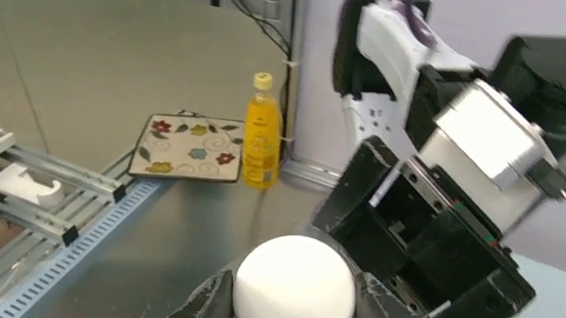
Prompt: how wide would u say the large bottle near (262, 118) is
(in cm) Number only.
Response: 6.1

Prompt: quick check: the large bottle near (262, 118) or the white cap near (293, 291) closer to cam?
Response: white cap

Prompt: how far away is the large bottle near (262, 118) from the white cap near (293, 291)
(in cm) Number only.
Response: 69.3

